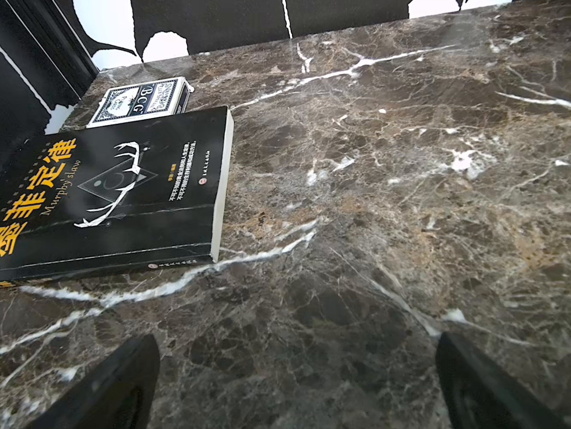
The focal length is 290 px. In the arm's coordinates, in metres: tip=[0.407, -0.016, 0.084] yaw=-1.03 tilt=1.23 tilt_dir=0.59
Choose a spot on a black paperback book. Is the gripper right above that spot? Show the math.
Black paperback book: at (105, 201)
Spot straight below the gripper: (313, 391)
Offset right in the image ≈ -0.156 m
Offset up in the image ≈ 0.116 m
Image right, in the arm's axes = (cos(yaw), sin(yaw)) = (cos(-1.03), sin(-1.03)) = (0.515, -0.857)
Image up, in the arm's axes = (-sin(yaw), cos(yaw)) = (0.857, 0.515)
Move = offset right * image right + offset up * image up = -0.156 * (0.515, -0.857) + 0.116 * (0.857, 0.515) = (0.019, 0.193) m
Target = tip + move = (0.407, -0.016) + (0.019, 0.193) = (0.426, 0.177) m
Length of the move = sqrt(0.019^2 + 0.193^2) = 0.194 m
Lined up (within 0.02 m)? 0.194 >= 0.02, so no
